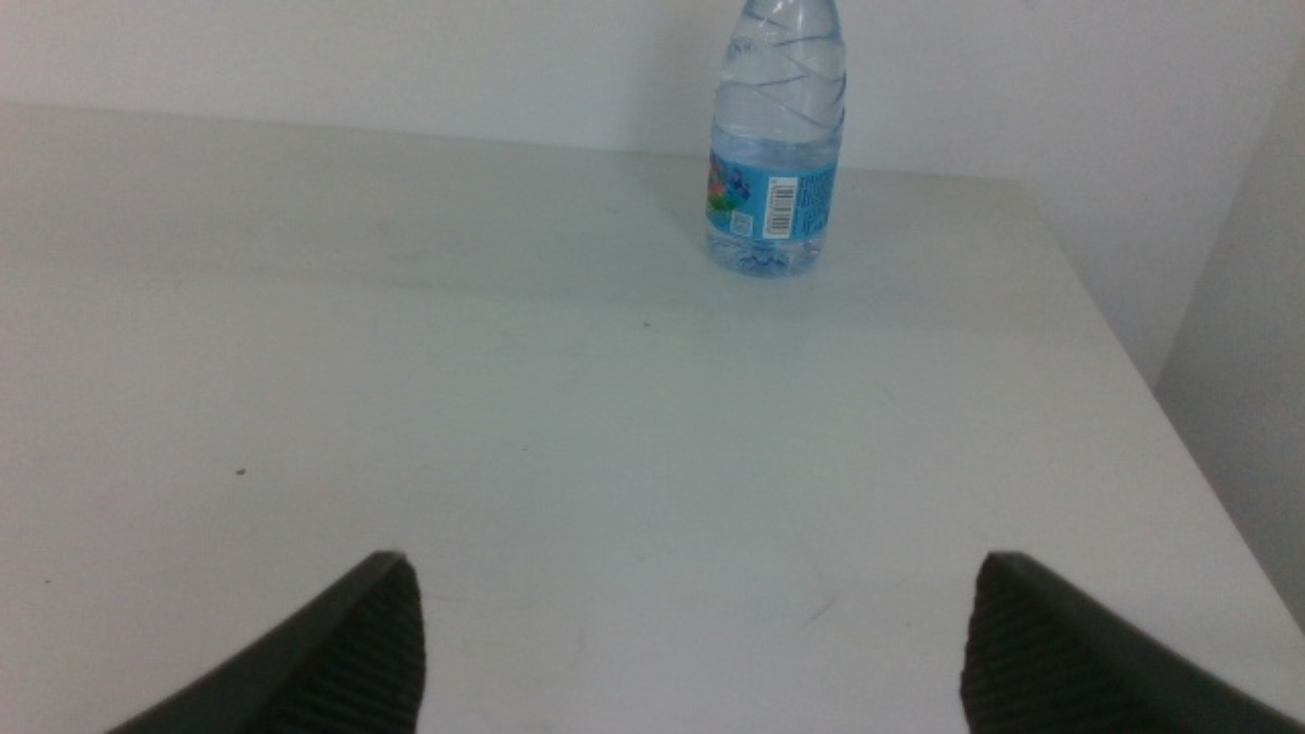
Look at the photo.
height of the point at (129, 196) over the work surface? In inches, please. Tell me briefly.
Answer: Its height is 0.0 inches.
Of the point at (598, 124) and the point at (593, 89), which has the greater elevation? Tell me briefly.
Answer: The point at (593, 89) is higher.
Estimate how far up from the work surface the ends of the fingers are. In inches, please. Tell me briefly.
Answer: The tips are 5.1 inches up.
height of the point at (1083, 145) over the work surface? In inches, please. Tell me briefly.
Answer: It's 1.2 inches up.
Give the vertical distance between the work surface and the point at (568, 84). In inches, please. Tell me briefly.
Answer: Its height is 1.8 inches.
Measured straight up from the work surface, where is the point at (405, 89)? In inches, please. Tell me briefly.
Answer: It's 1.3 inches up.
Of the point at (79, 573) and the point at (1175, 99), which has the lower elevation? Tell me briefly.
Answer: It's the point at (79, 573).
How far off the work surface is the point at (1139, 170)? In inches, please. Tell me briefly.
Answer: It's 0.6 inches up.
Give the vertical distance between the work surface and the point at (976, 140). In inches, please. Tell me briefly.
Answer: Its height is 1.1 inches.
